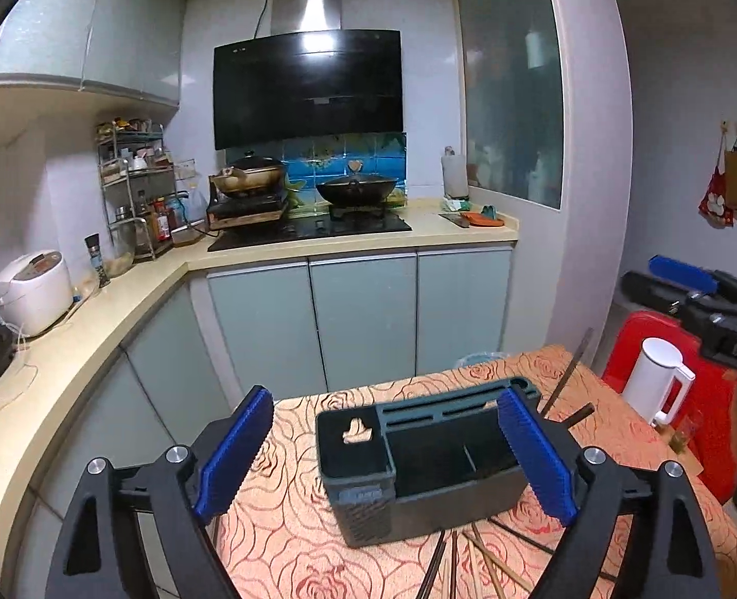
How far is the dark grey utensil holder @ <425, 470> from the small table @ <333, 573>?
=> Approx. 0.161 metres.
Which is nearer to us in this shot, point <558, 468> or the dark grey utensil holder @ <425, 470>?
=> Point <558, 468>.
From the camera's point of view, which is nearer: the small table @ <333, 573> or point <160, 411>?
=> The small table @ <333, 573>.
